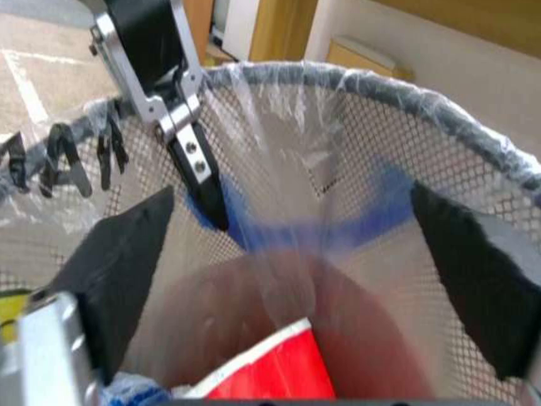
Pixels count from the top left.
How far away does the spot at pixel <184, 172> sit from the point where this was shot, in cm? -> 19.4 centimetres.
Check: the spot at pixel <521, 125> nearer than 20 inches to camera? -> Nope.
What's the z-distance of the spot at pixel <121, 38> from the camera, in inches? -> 5.6 inches.
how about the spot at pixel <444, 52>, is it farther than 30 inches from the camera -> Yep.
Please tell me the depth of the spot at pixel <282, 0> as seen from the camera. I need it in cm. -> 143.5 centimetres.
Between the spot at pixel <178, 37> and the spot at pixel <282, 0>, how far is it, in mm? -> 1439 millimetres.
